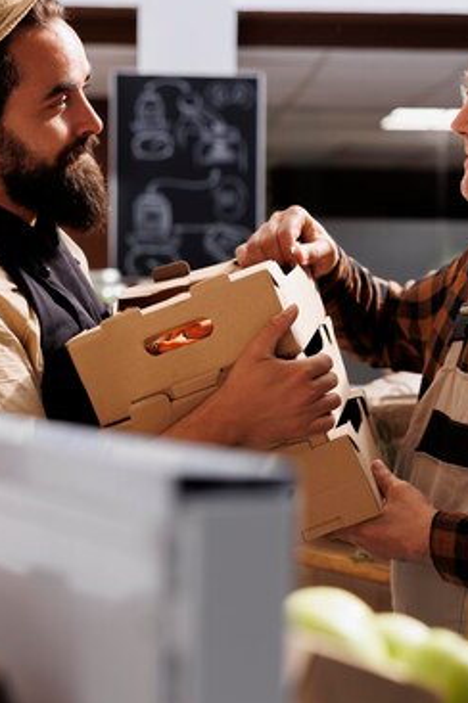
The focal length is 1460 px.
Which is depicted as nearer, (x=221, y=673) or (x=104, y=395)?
(x=221, y=673)

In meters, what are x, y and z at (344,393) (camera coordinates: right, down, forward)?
(0.17, 0.07, 2.27)

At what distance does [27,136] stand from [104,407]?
0.59m

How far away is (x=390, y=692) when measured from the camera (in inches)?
39.1

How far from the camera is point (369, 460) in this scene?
225cm

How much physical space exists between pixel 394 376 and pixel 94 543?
89.7 inches

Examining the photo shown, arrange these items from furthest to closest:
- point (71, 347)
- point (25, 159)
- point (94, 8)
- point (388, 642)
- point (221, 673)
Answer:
point (94, 8) > point (25, 159) > point (71, 347) > point (388, 642) > point (221, 673)

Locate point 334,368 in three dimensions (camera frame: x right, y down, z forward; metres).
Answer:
(0.15, 0.03, 2.20)

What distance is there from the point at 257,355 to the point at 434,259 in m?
7.06

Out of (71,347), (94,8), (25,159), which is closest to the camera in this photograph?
(71,347)

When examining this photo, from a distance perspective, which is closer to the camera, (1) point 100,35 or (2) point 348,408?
(2) point 348,408

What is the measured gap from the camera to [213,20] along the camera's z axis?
21.9 feet

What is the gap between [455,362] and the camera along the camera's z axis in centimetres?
234

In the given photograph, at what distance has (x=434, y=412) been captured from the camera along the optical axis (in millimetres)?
2345

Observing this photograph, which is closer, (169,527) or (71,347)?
(169,527)

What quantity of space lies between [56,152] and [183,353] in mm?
561

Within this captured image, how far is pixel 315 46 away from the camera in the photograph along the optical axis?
6.88 m

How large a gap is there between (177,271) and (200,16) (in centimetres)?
454

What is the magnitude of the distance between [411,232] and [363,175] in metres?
0.46

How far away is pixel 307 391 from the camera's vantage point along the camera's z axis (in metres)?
2.05

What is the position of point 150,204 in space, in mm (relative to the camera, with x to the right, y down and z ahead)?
(-368, -652, 6501)

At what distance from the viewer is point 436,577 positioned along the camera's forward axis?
90.4 inches

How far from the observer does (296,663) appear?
1.02m
